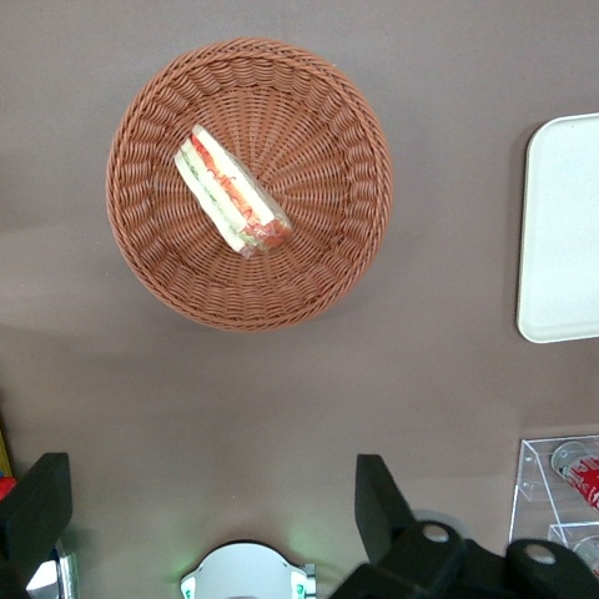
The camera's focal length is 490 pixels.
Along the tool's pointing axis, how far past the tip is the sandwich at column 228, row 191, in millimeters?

309 mm

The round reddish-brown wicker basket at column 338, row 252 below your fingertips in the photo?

no

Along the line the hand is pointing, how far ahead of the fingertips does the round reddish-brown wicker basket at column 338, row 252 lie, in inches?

15.4 in

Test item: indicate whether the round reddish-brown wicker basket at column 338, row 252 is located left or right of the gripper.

right

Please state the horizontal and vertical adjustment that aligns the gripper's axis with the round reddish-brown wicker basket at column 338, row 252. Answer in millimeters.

110 mm to the right, 48 mm up

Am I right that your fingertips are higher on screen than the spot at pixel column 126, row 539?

yes

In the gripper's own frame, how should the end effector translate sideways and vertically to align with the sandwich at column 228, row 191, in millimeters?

8 mm to the left, 109 mm up

